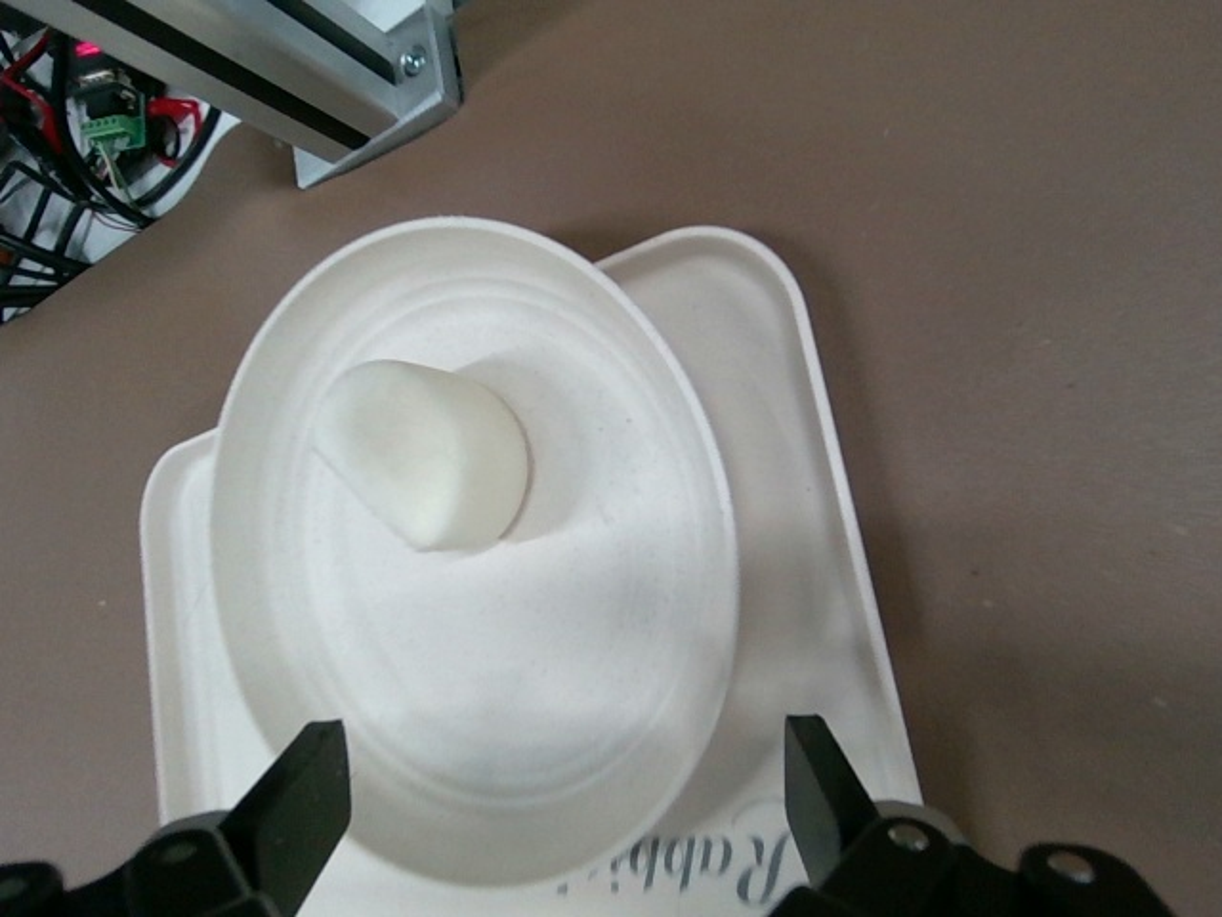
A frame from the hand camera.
**Question:** Could you check which is nearer to the camera, the plate at (x=573, y=640) or the tray at (x=816, y=507)?
**Answer:** The tray

**Question:** i need the depth for the bun at (x=424, y=455)
**Answer:** 0.194 meters

**Question:** I'd like to know the width of the bun at (x=424, y=455).
**Answer:** 0.067 meters

